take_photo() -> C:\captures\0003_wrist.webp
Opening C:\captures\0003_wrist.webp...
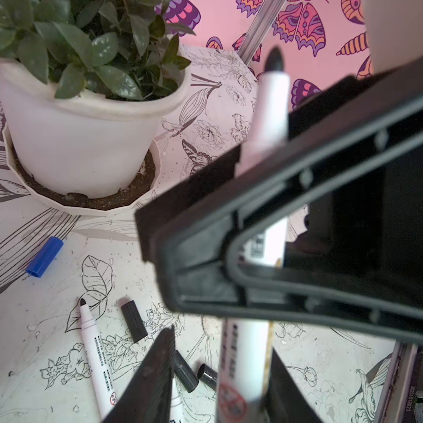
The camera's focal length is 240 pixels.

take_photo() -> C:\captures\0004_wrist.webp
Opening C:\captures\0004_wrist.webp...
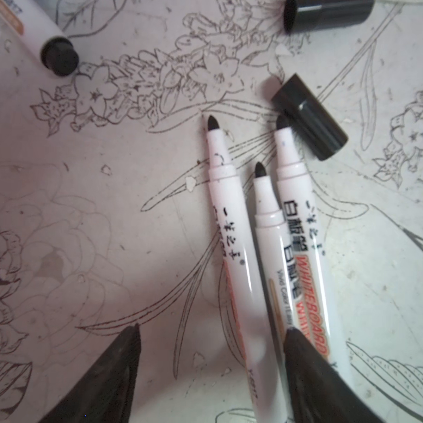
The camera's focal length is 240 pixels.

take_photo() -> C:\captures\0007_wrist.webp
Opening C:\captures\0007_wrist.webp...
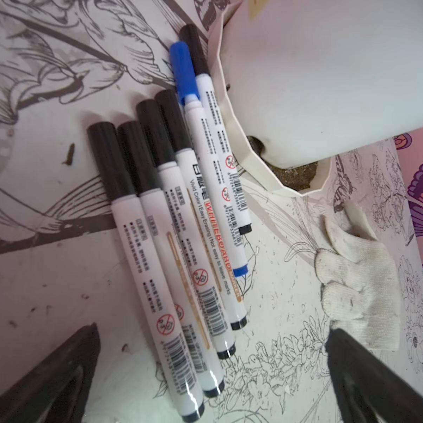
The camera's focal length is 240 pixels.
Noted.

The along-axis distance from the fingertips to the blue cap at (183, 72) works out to four inches.
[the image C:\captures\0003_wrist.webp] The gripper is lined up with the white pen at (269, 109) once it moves one inch right and three inches up.
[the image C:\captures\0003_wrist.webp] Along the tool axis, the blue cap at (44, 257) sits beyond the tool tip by four inches.
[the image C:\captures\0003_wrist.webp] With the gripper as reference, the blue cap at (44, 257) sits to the left.
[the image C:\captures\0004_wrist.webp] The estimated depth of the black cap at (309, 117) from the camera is four inches.
